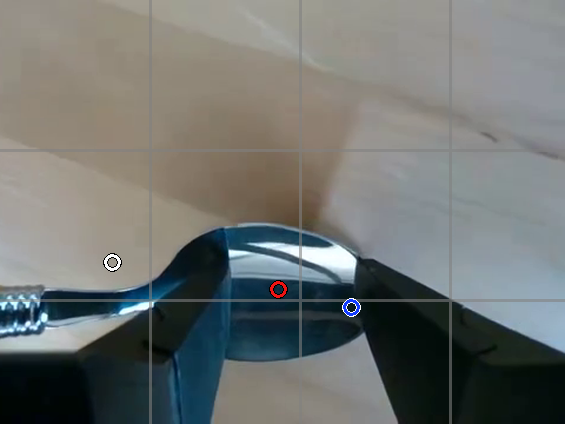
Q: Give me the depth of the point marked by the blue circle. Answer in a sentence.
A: The distance between the camera and the point marked by the blue circle comes out to 0.106 metres.
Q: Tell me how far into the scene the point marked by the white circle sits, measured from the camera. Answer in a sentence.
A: The distance between the camera and the point marked by the white circle comes out to 0.117 metres.
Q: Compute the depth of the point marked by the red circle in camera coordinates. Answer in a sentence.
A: The camera sees the point marked by the red circle at a depth of 0.104 metres.
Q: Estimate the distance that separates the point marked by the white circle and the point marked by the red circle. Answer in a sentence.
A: The actual distance between the point marked by the white circle and the point marked by the red circle is close to 0.054 metres.
